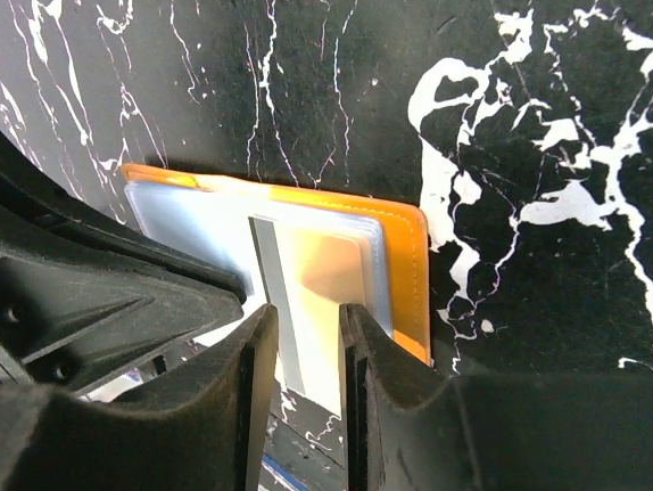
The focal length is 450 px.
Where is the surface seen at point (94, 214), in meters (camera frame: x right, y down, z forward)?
(-0.092, -0.012, 0.178)

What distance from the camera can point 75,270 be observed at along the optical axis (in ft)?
0.501

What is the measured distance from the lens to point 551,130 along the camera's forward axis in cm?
9.4

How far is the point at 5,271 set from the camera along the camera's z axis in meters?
0.152

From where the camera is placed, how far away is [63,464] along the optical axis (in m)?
0.032

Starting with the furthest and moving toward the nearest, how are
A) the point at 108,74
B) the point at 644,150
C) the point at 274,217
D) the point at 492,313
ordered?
the point at 108,74 → the point at 274,217 → the point at 492,313 → the point at 644,150

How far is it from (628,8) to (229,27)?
10.5 centimetres

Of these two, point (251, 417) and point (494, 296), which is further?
point (494, 296)

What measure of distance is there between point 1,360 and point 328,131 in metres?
0.135

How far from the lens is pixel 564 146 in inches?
3.70

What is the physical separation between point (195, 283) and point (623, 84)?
0.147 metres

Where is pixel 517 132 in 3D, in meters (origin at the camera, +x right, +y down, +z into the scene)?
(0.042, -0.025, 0.099)

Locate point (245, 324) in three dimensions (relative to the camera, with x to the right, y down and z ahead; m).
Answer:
(-0.022, 0.021, 0.118)

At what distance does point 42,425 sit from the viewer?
0.031m

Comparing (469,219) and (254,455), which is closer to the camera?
(254,455)

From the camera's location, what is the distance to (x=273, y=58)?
0.133 meters

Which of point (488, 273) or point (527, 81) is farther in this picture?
point (488, 273)

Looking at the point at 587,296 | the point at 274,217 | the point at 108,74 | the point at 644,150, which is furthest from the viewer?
the point at 108,74

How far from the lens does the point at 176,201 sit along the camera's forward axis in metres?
0.191

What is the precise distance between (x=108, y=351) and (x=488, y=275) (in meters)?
0.148

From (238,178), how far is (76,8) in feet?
0.331

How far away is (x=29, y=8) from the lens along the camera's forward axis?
0.213 metres
